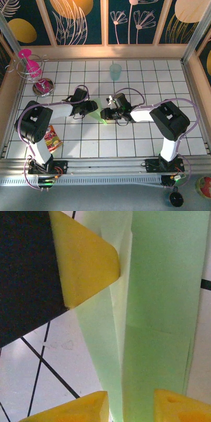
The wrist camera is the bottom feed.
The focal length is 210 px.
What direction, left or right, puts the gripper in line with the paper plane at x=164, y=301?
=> Pretty sure it's right.
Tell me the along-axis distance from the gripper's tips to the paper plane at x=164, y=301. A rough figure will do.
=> Around 0.03 m to go.
